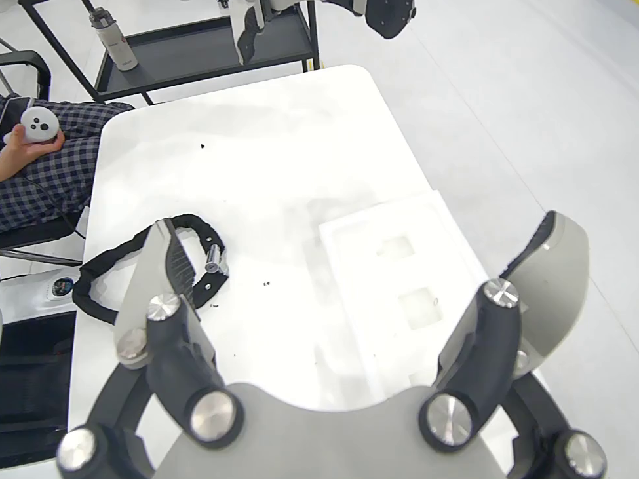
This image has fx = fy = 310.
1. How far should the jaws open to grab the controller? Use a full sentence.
To fit around the controller, the fingers should spread 0.064 m.
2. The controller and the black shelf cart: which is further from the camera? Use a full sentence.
Of the controller and the black shelf cart, the camera is farther from the black shelf cart.
